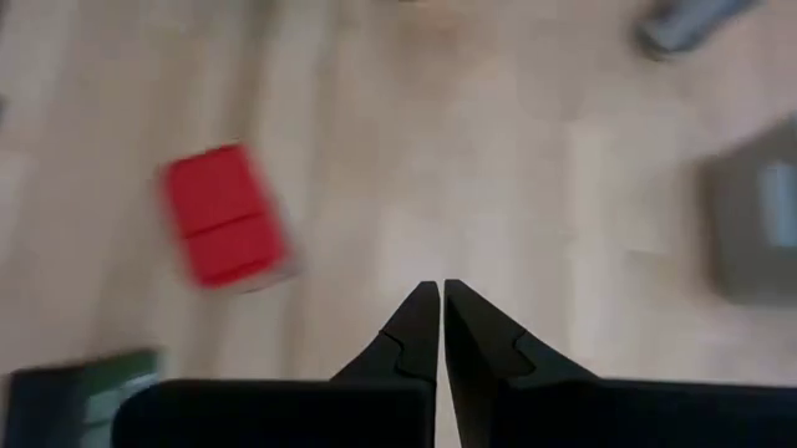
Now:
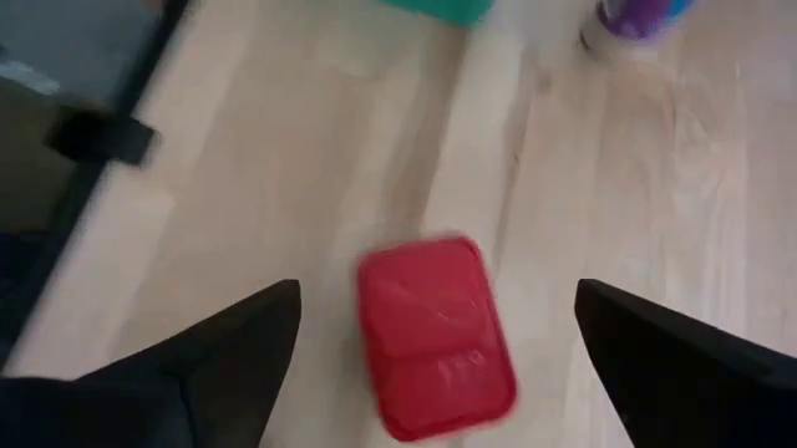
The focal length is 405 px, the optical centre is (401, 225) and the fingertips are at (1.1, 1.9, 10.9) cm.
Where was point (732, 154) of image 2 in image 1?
[502, 68]
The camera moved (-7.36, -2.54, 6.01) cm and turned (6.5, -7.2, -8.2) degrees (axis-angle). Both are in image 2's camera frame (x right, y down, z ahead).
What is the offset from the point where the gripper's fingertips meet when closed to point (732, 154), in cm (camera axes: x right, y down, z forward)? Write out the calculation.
Same point in image 1: (502, 68)
Lens distortion: small
With the camera's turn undone = (502, 68) rotated by (-6.5, 7.2, 8.2) degrees = (572, 133)
Parallax in x = 572 - 732 = -160 px
Pixels from centre = 572 - 401 = 171 px
Depth = (focal length * move right - pixels from centre * move ahead) / parallax = (405 * (-7.36) - 171 * 6.01) / (-160) = (-2980.8 - 1027.71) / (-160) = -4008.51 / (-160) = 25.1 cm
Right of the camera: about 20.8 cm
Down from the camera: about -4.5 cm
Offset = (right, down, depth) - fingertips = (20.8, -4.5, 25.1) - (1.1, 1.9, 10.9) = (19.7, -6.4, 14.2) cm
Would closing now pinch that exact spot? no
